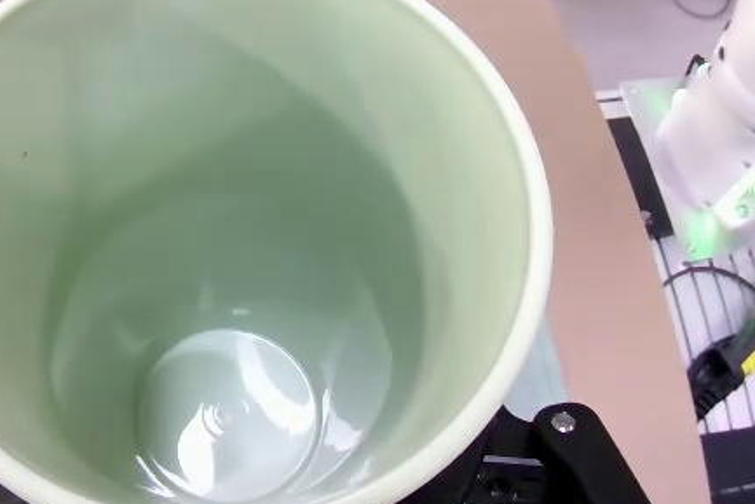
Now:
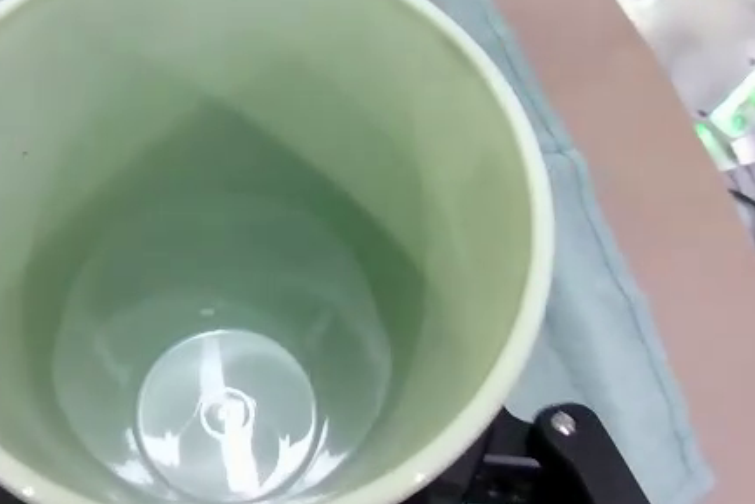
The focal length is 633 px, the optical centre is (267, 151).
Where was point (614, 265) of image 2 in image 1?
[544, 339]
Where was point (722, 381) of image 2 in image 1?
[617, 431]
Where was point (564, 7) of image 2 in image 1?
[558, 135]
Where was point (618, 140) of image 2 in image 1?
[573, 246]
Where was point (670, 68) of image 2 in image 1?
[682, 163]
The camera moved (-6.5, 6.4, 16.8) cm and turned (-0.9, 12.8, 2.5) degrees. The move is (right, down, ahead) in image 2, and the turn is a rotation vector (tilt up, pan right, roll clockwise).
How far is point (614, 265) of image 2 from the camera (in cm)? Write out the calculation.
Same point in image 1: (544, 339)
Lens distortion: too large to triangulate
Depth by eye ≈ 27.9 cm
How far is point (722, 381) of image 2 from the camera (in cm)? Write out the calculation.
Same point in image 1: (617, 431)
Lens distortion: too large to triangulate
Depth by eye ≈ 24.7 cm
